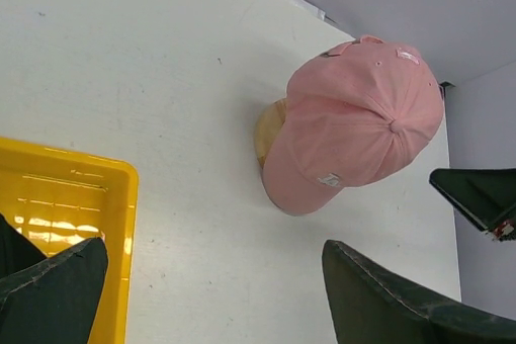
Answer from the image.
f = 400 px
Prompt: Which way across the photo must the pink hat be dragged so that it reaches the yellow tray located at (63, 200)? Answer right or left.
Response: Left

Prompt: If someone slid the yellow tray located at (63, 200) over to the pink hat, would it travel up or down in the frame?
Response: Up

